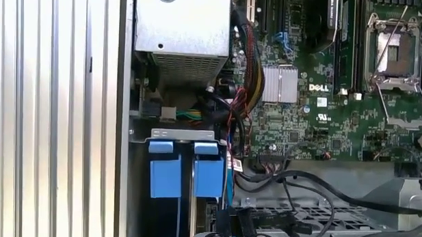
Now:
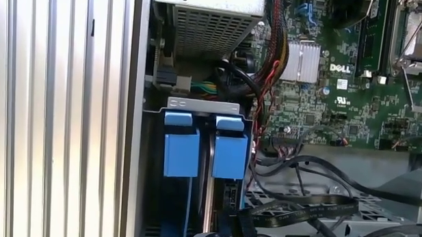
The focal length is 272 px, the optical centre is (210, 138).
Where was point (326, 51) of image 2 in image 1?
[304, 73]
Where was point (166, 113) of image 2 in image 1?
[150, 143]
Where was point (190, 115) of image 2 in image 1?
[171, 143]
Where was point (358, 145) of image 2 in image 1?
[342, 158]
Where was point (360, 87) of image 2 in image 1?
[339, 104]
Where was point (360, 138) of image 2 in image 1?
[344, 151]
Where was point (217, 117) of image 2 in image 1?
[195, 144]
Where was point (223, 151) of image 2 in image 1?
[202, 173]
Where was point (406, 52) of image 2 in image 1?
[379, 69]
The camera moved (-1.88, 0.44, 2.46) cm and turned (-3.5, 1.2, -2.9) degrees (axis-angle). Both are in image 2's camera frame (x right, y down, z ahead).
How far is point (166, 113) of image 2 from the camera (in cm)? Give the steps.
In image 1: (150, 143)
Lens distortion: small
Corrected for the turn = (150, 143) rotated by (3.5, -1.2, 2.9) degrees = (144, 123)
Parallax in x = 144 - 166 = -22 px
Pixels from centre = 144 - 210 = -66 px
Depth = (focal length * move right - pixels from centre * move ahead) / parallax = (272 * (-1.88) - (-66) * 2.46) / (-22) = (-511.36 - (-162.36)) / (-22) = -349 / (-22) = 15.9 cm
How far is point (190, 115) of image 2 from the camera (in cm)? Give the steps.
In image 1: (171, 143)
Lens distortion: small
Corrected for the turn = (171, 143) rotated by (3.5, -1.2, 2.9) degrees = (165, 124)
Parallax in x = 165 - 190 = -25 px
Pixels from centre = 165 - 210 = -45 px
Depth = (focal length * move right - pixels from centre * move ahead) / parallax = (272 * (-1.88) - (-45) * 2.46) / (-25) = (-511.36 - (-110.7)) / (-25) = -400.66 / (-25) = 16.0 cm
